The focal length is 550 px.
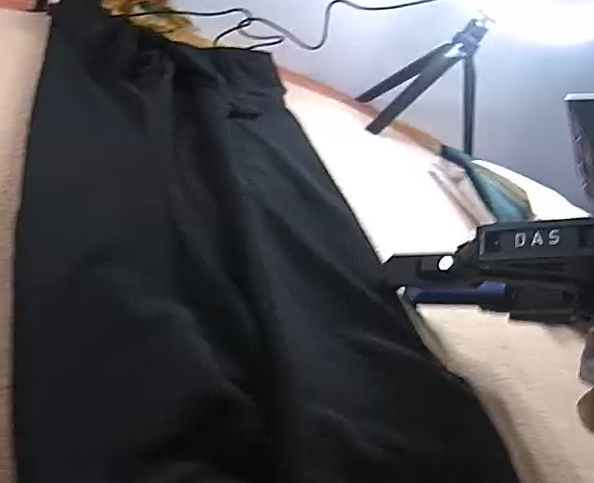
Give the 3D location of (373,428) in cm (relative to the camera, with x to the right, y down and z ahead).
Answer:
(2.8, 6.5, 18.2)

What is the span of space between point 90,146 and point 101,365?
14.0 cm

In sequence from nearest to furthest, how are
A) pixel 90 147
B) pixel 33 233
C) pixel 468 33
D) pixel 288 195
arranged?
1. pixel 33 233
2. pixel 90 147
3. pixel 288 195
4. pixel 468 33

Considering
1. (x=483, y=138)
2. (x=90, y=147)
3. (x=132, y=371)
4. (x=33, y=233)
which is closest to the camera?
(x=132, y=371)

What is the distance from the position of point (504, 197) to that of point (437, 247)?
135 mm

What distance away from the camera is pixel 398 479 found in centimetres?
16.8

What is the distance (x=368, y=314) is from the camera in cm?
24.5

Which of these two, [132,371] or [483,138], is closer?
[132,371]

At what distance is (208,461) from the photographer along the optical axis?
0.469 ft

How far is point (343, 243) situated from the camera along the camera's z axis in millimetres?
292

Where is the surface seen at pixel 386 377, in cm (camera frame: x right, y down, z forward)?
(3.7, 5.4, 21.2)

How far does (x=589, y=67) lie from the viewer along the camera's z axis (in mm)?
653

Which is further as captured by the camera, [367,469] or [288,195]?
[288,195]

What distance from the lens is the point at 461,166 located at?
0.525 m

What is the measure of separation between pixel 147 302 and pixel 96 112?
16.0cm

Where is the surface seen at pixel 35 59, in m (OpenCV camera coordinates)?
(-0.184, -0.145, 0.351)

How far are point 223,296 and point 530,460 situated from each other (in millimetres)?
169

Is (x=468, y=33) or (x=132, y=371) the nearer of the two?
(x=132, y=371)

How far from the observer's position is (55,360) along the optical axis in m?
0.143

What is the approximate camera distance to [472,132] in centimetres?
61.0

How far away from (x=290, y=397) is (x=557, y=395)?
213mm

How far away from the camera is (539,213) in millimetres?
452

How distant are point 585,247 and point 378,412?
100 millimetres
